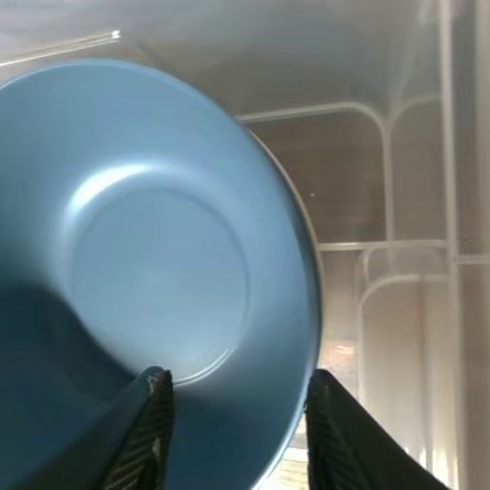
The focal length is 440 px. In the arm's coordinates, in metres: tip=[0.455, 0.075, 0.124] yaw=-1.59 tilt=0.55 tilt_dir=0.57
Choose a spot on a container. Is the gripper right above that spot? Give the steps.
Container: at (354, 79)
Spot straight below the gripper: (321, 319)
Gap right in the image ≈ 0.017 m
Gap up in the image ≈ 0.117 m
Image right, in the arm's axes = (cos(yaw), sin(yaw)) = (cos(-1.59), sin(-1.59)) = (-0.019, -1.000)
Image up, in the arm's axes = (-sin(yaw), cos(yaw)) = (1.000, -0.019)
Move = gap right × image right + gap up × image up = 0.017 × (-0.019, -1.000) + 0.117 × (1.000, -0.019) = (0.117, -0.019) m
Target = tip + move = (0.455, 0.075) + (0.117, -0.019) = (0.572, 0.056) m
Distance to move = √(0.117² + (-0.019)²) = 0.119 m
Lined up (within 0.02 m)? 0.119 ≥ 0.02, so no
